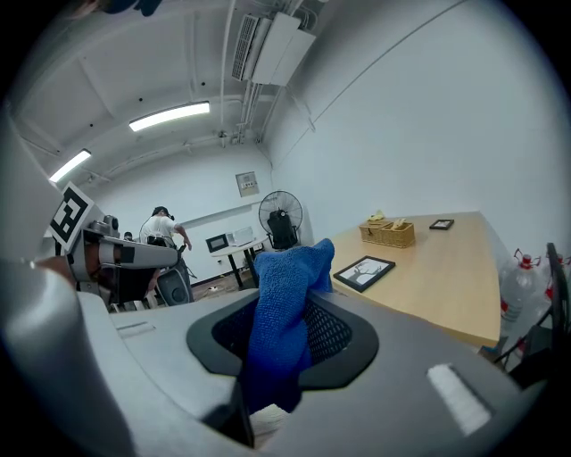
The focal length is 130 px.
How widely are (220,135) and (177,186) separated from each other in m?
1.494

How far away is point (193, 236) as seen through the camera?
266.7 cm

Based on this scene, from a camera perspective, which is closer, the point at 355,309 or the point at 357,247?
the point at 355,309

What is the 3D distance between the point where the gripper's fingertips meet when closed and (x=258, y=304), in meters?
0.025

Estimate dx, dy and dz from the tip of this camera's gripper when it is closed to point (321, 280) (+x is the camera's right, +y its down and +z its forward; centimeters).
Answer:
(3.8, -0.2, 0.8)

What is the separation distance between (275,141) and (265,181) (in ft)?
3.281

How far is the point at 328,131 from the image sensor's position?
4.663ft

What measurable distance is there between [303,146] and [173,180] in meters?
2.890

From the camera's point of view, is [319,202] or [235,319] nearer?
[235,319]

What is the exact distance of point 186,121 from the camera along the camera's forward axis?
1.808 m

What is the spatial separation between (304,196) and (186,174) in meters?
2.690

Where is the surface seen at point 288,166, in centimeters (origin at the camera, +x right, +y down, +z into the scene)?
(4.0, -115.7, 257.6)

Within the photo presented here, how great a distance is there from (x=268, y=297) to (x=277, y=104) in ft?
10.279

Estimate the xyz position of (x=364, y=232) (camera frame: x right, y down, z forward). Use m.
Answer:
(0.471, 0.050, 0.751)

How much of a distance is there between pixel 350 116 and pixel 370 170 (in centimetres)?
61.0

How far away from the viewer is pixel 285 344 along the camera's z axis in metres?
0.075

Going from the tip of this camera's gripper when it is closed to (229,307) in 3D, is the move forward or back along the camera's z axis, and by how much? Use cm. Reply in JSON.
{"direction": "back", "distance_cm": 3.7}

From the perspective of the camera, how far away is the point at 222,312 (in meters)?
0.063

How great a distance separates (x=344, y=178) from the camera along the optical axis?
1.473 metres

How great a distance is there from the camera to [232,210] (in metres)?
3.014

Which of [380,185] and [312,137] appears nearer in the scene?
[380,185]

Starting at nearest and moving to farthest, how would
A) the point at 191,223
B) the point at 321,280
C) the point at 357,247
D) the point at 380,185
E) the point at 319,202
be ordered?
the point at 321,280 → the point at 357,247 → the point at 380,185 → the point at 319,202 → the point at 191,223

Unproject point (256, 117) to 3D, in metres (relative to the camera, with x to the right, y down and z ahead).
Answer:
(-0.645, -2.295, 2.419)

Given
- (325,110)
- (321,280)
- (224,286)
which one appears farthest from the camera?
(224,286)

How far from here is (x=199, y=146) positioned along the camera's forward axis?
8.599 feet

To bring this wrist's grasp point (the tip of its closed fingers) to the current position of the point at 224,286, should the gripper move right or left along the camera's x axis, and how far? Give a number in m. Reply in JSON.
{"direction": "left", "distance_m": 1.203}

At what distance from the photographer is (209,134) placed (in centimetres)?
239.7
